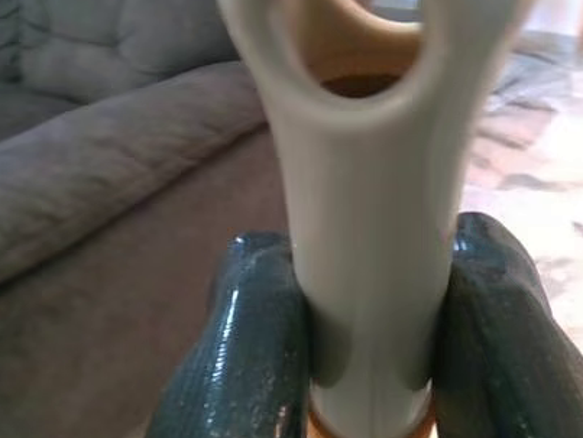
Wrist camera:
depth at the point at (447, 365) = 7.5 centimeters.
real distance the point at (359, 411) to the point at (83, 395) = 81.5 centimeters.
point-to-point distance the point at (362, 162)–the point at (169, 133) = 79.8 centimeters.
